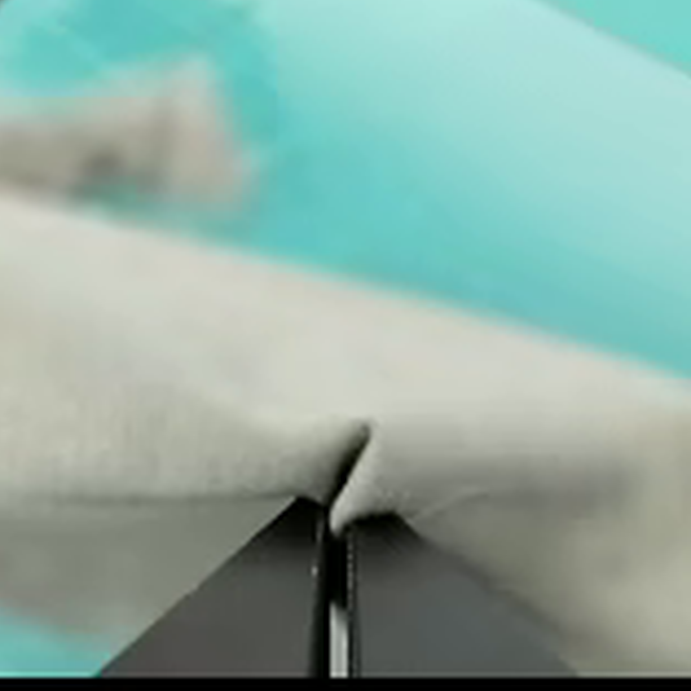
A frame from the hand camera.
the spot at (402, 644) distance from viewpoint	0.111m
distance camera to the spot at (275, 627)	0.114m
the spot at (415, 565) z-depth	0.132m
Distance (the spot at (200, 618), the spot at (402, 644))	0.024m
